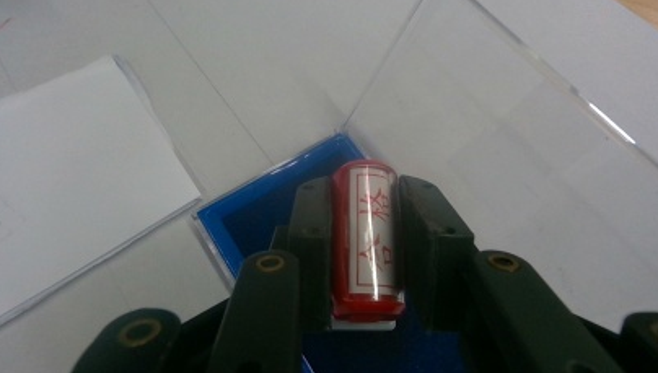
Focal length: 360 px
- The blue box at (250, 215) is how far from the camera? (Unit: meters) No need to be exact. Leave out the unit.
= 0.16
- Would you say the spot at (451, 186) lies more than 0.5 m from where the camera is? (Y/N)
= N
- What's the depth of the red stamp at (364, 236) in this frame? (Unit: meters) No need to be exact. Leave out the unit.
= 0.09
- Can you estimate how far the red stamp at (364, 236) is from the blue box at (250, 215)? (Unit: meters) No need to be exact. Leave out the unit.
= 0.08
